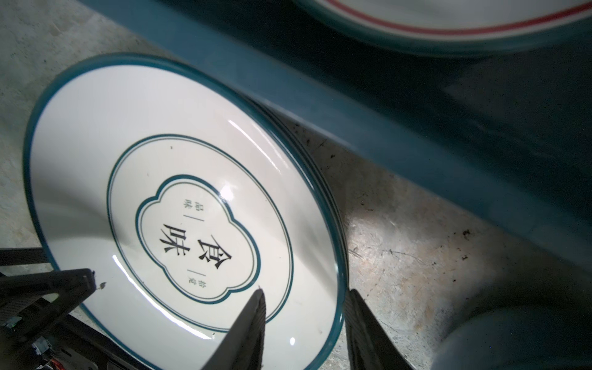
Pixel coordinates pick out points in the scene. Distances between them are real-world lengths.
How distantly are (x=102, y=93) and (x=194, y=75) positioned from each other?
0.174ft

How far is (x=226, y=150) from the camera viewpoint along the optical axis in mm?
102

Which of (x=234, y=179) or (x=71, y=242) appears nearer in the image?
(x=234, y=179)

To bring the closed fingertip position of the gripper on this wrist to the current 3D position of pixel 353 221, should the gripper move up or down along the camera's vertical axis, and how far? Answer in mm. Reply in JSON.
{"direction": "up", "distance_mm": 28}

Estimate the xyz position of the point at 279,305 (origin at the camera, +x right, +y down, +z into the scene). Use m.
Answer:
(-0.015, 0.071, 0.128)

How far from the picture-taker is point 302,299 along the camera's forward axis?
0.391ft

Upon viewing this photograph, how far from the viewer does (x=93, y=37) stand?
5.06 inches

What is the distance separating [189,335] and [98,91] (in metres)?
0.158

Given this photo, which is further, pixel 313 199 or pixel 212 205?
pixel 212 205

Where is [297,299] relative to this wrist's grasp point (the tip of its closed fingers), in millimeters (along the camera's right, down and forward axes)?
(-3, 14, 27)

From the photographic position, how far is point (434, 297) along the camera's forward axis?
12.6 centimetres

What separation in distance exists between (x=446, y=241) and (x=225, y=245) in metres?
0.128

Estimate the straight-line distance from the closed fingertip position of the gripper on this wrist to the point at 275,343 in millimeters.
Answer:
65

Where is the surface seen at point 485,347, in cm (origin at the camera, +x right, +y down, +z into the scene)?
(8.4, 7.2, 9.6)

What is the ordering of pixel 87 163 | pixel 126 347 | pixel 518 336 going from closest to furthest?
pixel 518 336 → pixel 87 163 → pixel 126 347

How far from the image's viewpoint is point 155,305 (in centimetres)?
15.7

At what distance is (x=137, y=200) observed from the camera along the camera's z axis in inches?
5.23

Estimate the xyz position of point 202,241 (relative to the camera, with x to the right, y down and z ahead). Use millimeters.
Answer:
(-65, 35, 131)

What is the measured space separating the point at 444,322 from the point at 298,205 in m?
0.119

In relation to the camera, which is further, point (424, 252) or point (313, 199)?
point (424, 252)

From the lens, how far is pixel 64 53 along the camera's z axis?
0.136 m

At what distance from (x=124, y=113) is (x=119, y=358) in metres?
0.281

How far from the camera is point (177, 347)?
0.509ft

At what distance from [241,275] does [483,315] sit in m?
0.137

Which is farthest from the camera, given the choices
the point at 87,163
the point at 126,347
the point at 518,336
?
the point at 126,347

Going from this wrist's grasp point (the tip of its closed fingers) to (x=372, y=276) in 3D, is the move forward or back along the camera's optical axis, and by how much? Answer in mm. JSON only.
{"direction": "forward", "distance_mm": 38}

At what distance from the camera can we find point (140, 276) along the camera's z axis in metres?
0.154
